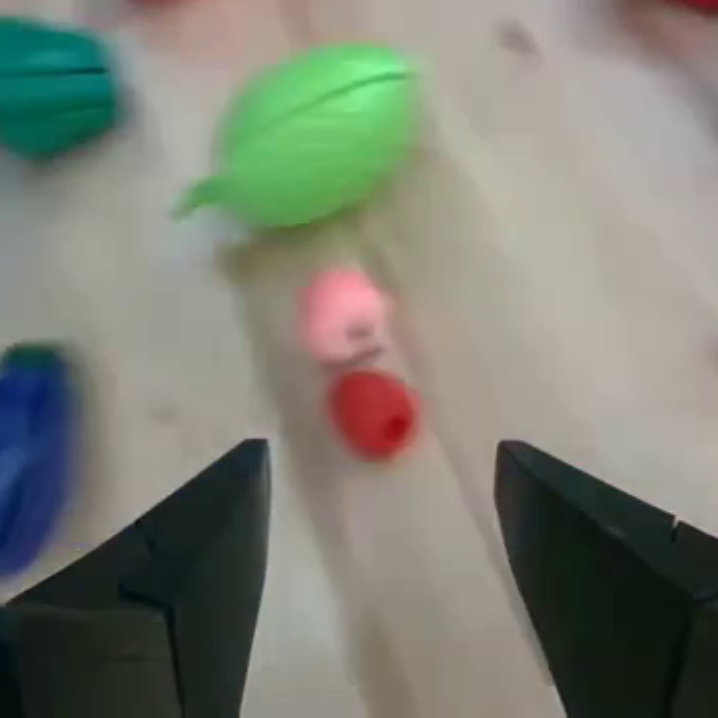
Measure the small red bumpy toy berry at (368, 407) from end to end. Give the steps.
True span ≈ 2.6 cm
Edges: (339, 378), (405, 444)
Apparent span = √((405 − 339)² + (444 − 378)²) = 93 px
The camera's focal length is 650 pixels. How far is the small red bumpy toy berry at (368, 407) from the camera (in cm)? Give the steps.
Depth = focal length × true span ÷ apparent span = 650 × 2.6 ÷ 93 = 18.2 cm
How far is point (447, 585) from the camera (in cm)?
17.2
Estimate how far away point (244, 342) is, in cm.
20.9
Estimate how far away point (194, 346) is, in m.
0.211
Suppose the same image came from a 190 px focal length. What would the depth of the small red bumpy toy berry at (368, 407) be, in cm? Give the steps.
Depth = focal length × true span ÷ apparent span = 190 × 2.6 ÷ 93 = 5.3 cm
